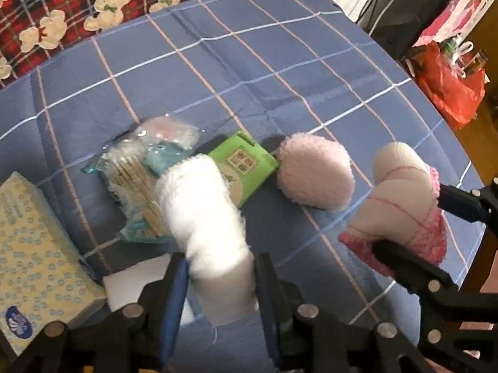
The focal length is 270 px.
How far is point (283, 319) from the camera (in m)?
0.075
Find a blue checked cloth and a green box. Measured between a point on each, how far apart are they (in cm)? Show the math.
Blue checked cloth: pixel (275, 64), depth ≈ 31.6 cm
Green box: pixel (244, 162), depth ≈ 22.3 cm
Offset across the image ≈ 15.4 cm
Depth offset = 31.6 - 22.3 = 9.3 cm
Straight-line distance = √(offset across the image² + depth offset²) = √(15.4² + 9.3²) = 18.0 cm
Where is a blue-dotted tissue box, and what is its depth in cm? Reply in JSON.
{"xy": [29, 270], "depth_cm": 15.1}
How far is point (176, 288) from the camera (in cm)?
9.4
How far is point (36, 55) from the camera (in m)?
0.278
